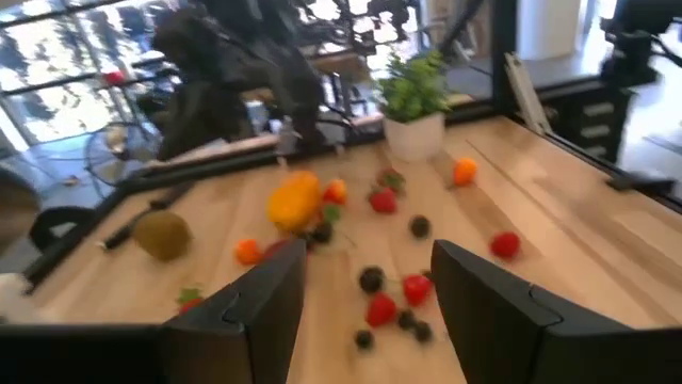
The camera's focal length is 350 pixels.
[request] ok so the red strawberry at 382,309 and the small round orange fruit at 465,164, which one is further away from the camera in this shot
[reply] the small round orange fruit
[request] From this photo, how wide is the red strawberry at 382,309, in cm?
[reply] approximately 2.2cm
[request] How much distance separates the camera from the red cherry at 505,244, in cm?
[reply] approximately 31.4cm
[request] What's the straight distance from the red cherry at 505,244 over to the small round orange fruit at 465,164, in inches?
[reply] approximately 6.1in
